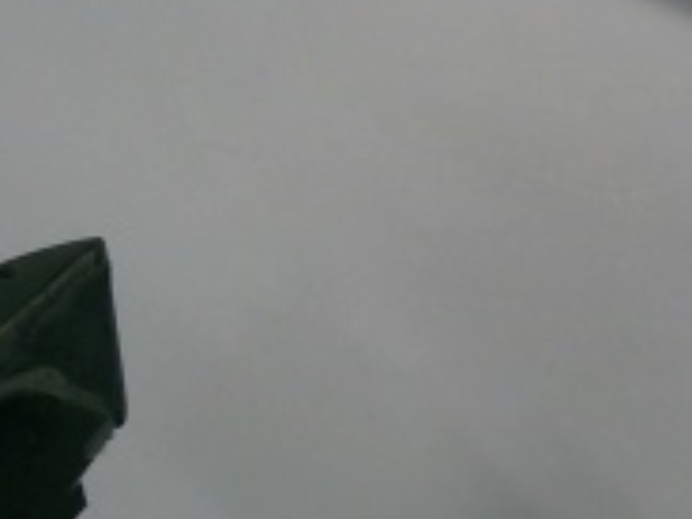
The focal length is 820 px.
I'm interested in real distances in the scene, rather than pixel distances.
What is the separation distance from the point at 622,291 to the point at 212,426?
9.5 centimetres

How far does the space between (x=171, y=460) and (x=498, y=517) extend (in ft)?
0.222

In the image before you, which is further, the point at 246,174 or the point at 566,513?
the point at 246,174

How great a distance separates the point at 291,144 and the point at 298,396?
2.87 inches

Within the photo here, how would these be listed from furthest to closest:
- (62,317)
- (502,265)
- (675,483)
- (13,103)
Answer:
1. (13,103)
2. (502,265)
3. (675,483)
4. (62,317)

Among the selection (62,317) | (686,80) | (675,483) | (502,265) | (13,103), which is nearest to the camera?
(62,317)

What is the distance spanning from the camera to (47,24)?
26.0 cm

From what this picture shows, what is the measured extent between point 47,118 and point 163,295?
0.239ft

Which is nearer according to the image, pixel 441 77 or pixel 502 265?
pixel 502 265

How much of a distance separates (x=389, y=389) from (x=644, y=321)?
5.9 centimetres

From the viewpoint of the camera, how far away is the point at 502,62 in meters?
0.229

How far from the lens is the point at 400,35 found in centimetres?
24.0

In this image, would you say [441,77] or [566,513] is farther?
[441,77]

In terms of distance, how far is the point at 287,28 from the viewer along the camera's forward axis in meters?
0.248

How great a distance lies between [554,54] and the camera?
0.228 meters

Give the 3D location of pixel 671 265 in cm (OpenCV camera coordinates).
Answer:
(7.6, 0.1, 18.5)

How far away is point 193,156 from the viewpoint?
222 millimetres

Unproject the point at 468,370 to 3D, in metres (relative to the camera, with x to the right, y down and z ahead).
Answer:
(0.027, 0.024, 0.178)

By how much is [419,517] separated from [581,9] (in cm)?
15.7

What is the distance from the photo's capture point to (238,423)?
17.8cm

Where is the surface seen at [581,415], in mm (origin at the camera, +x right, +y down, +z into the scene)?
(49, 33, 168)

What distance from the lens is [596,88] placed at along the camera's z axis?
21.8 cm

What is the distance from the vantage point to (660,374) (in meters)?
0.171
